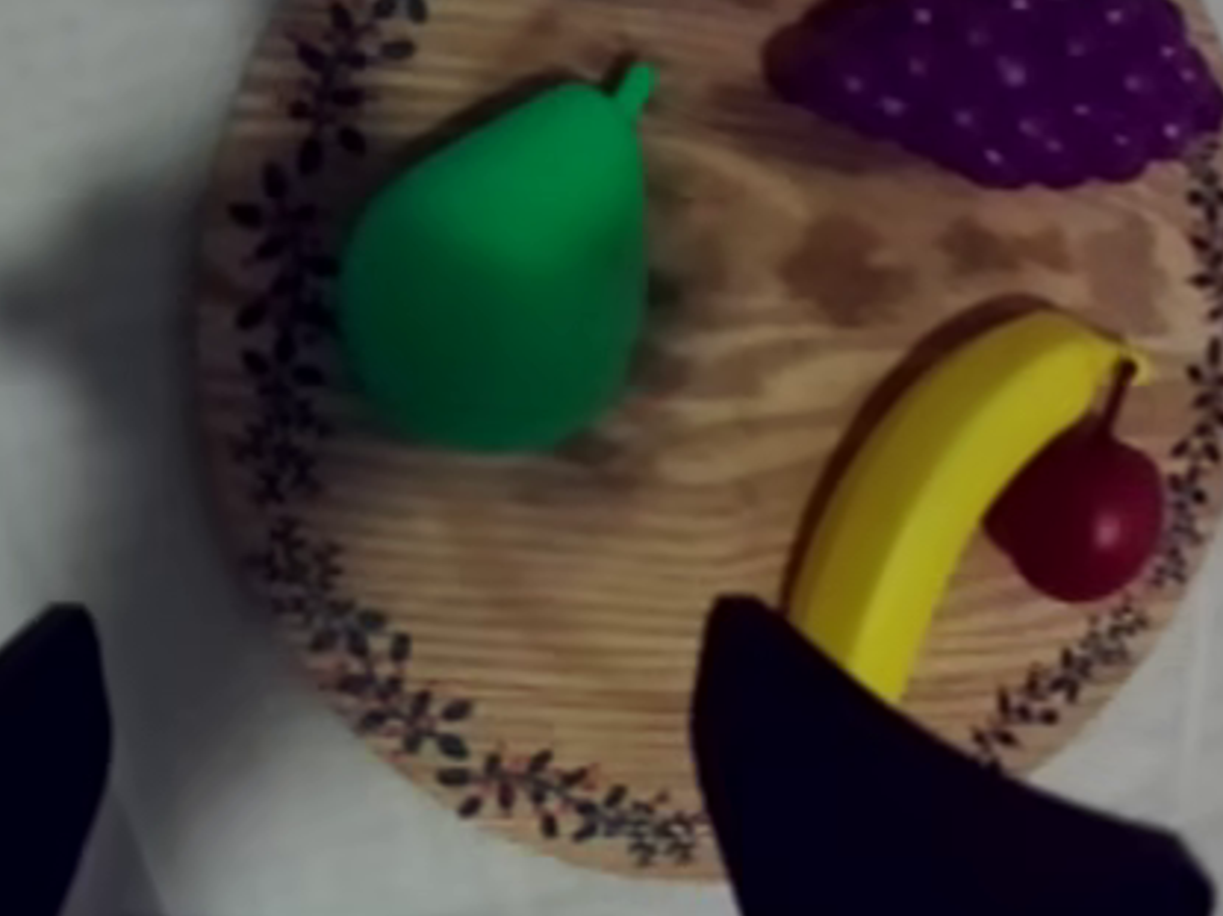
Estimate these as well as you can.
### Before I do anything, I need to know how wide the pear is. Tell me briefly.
The estimated width of the pear is 6.0 cm.

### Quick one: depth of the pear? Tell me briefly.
From the lens, the pear is about 21.5 cm away.

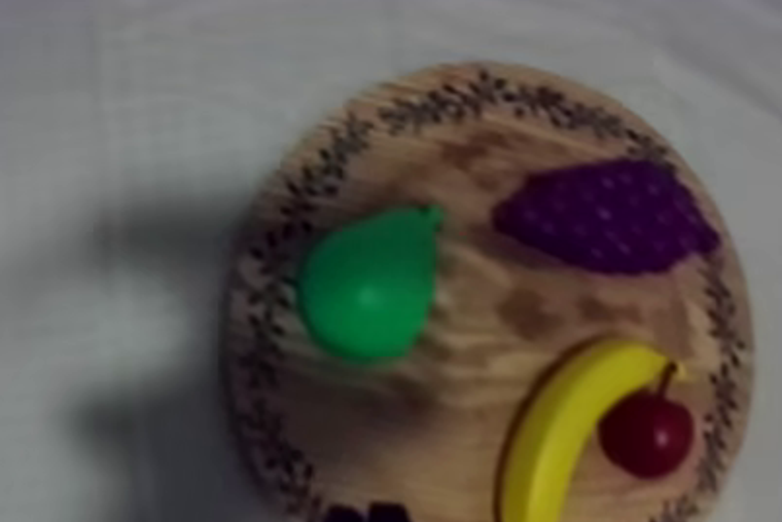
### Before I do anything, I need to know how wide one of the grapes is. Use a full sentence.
The estimated width of one of the grapes is 5.9 cm.

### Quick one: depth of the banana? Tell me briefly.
From the lens, the banana is about 36.5 cm away.

